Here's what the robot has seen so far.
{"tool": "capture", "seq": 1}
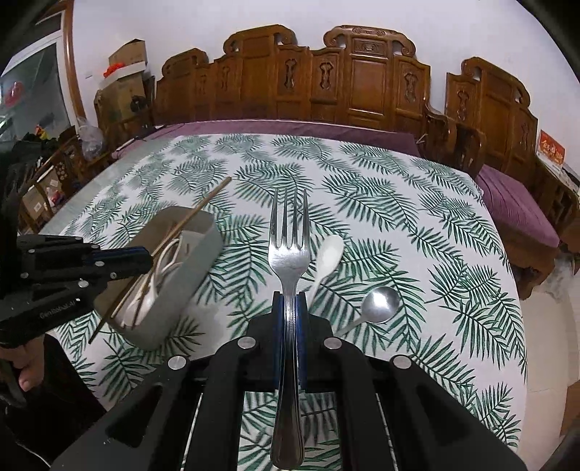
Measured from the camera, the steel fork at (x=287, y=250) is 15.0 centimeters away.
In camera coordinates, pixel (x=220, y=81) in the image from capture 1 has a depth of 122.6 centimeters.
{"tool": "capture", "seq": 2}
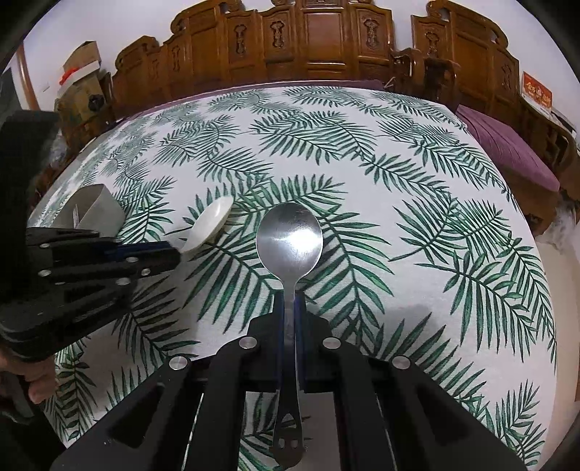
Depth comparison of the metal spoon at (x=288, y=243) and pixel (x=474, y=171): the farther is pixel (x=474, y=171).
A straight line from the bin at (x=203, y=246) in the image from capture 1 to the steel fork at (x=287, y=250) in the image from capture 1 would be 17.1 centimeters long.
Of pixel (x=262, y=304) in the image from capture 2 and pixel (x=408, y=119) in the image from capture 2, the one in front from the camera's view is pixel (x=262, y=304) in the image from capture 2.
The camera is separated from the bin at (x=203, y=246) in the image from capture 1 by 28.0 centimeters.
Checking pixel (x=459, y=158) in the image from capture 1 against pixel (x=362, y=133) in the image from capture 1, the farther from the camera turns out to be pixel (x=362, y=133) in the image from capture 1.
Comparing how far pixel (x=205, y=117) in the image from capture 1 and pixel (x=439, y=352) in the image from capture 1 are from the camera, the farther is pixel (x=205, y=117) in the image from capture 1.
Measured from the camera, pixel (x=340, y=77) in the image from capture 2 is 87.5 centimeters away.
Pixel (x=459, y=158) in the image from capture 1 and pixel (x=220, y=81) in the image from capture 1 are 153.6 centimeters apart.
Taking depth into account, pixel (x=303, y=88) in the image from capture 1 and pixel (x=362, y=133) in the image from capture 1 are 46.6 centimeters apart.
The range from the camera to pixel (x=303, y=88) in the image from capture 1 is 109.1 centimeters.
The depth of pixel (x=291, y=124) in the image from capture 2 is 32.1 centimeters.
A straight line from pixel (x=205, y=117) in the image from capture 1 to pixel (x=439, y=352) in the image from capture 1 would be 182.7 centimeters long.
